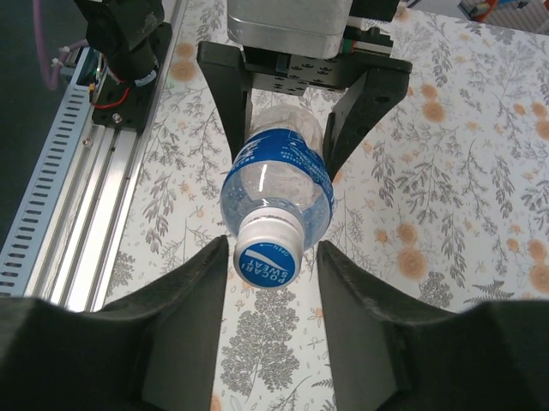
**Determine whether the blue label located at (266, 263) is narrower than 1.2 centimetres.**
No

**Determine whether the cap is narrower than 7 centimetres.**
Yes

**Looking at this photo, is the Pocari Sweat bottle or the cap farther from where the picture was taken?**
The Pocari Sweat bottle

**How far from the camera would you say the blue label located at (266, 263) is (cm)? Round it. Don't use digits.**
Fourteen centimetres

